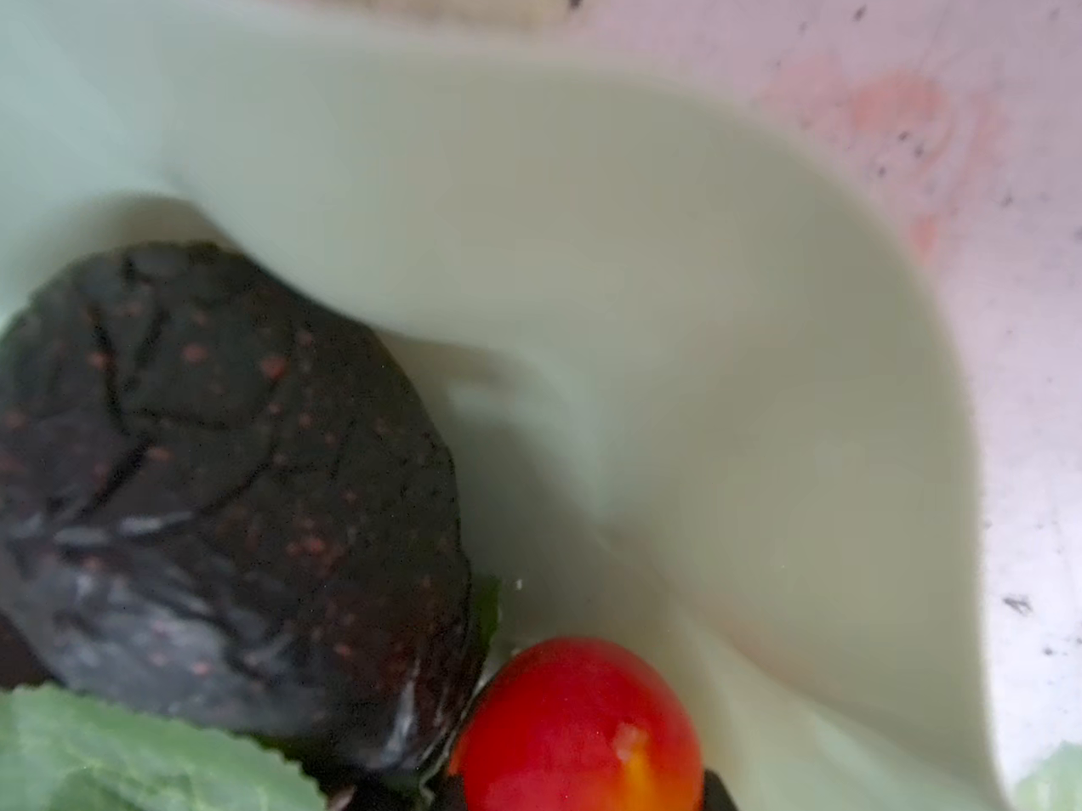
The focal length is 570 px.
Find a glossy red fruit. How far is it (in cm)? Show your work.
Location: (577, 759)
Edge pixels: (465, 798), (701, 798)
Size in the image = 701 − 465 = 236 px
Real size ≈ 3.5 cm
Depth = focal length × real size ÷ size in the image = 570 × 3.5 ÷ 236 = 8.5 cm
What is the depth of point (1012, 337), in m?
0.10
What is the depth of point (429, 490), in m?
0.09
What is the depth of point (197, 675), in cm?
7.0
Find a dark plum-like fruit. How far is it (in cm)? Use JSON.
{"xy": [196, 468], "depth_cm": 6.9}
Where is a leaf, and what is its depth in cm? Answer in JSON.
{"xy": [1070, 791], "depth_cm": 15.6}
